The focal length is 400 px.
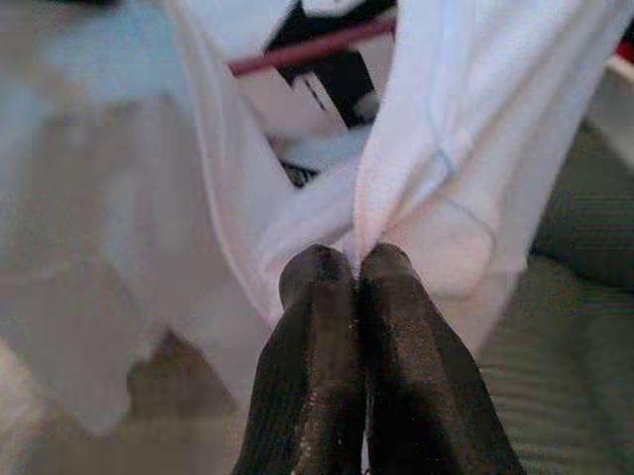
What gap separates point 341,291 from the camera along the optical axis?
0.071 metres

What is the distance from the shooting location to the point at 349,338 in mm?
63

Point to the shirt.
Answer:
[421, 129]

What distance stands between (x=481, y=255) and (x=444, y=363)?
0.245 ft

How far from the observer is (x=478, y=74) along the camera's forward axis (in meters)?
0.113

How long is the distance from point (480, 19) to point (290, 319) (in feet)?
0.327

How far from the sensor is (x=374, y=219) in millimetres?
91

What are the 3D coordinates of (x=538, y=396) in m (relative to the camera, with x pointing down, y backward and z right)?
(0.182, -0.437, 0.245)

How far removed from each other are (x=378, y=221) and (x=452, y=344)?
3.6 centimetres

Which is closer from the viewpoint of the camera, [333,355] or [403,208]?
[333,355]

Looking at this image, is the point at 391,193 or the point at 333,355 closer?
the point at 333,355

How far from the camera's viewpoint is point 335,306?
2.66 inches

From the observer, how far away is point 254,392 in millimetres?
62

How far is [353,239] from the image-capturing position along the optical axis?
0.091 m

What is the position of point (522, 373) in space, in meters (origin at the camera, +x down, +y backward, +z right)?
(0.163, -0.454, 0.236)

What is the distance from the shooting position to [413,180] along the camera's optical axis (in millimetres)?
101
